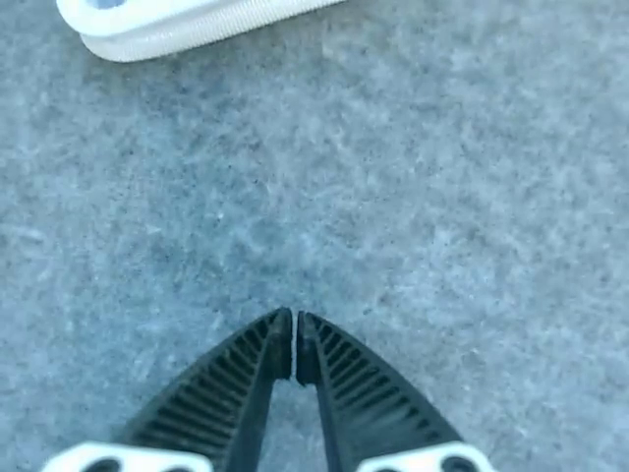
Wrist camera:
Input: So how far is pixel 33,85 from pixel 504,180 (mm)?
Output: About 177 mm apart.
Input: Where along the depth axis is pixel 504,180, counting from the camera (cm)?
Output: Around 14.5 cm.
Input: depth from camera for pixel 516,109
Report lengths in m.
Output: Estimated at 0.151 m.
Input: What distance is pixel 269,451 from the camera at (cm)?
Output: Its depth is about 13.0 cm.
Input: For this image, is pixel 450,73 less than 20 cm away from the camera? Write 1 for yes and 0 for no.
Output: 1
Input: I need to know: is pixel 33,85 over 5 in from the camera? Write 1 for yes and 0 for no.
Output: 1
